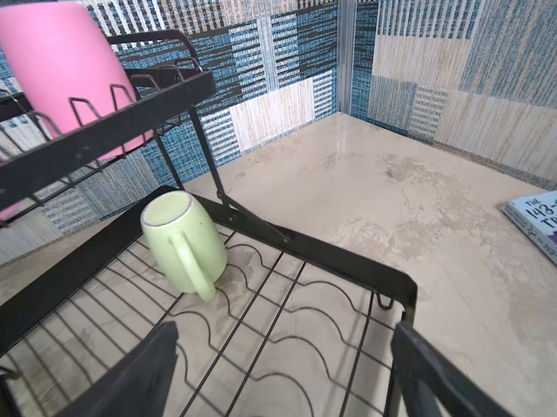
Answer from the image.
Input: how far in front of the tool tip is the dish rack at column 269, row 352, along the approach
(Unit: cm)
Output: 9.7cm
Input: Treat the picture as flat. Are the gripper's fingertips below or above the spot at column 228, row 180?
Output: Below
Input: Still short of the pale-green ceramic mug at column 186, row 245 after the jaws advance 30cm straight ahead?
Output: No
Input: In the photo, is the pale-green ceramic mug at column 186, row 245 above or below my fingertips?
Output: Above
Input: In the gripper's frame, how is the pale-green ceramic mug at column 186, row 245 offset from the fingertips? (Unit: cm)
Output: Left by 10.6cm, then down by 6.3cm, then forward by 14.2cm
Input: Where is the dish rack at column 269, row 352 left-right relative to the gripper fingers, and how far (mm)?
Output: Left by 17mm
